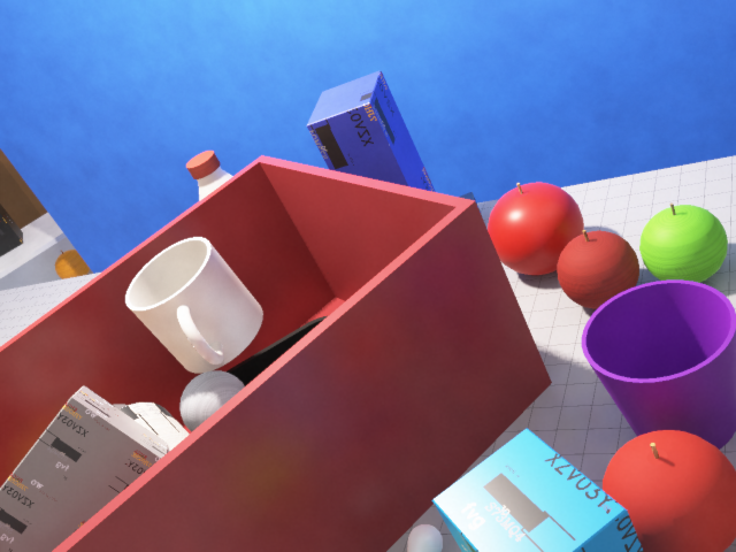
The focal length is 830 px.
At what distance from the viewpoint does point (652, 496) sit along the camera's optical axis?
43.5 centimetres

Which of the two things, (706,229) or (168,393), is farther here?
(168,393)

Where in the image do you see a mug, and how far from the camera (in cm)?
[196,305], 64.4 cm

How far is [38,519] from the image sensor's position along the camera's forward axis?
1.653 ft

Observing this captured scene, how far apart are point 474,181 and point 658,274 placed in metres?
0.513

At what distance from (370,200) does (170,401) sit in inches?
11.33

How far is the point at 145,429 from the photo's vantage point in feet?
1.907

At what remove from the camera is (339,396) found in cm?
51.1

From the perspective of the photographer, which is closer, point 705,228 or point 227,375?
point 705,228

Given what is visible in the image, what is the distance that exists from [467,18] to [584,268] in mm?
459

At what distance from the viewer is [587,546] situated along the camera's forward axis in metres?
0.358

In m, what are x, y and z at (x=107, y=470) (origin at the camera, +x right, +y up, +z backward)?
(-0.162, -0.121, -0.514)

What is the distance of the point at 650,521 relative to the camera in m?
0.434

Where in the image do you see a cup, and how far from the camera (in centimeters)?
(667,346), 55.3 centimeters

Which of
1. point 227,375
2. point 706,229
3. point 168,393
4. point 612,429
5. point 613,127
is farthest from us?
point 613,127

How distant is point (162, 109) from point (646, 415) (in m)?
0.930

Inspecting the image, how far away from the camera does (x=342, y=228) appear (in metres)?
0.719

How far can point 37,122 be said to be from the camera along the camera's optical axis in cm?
133.2

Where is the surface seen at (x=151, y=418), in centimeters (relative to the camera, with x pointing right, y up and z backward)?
(-16.1, -10.5, -61.2)
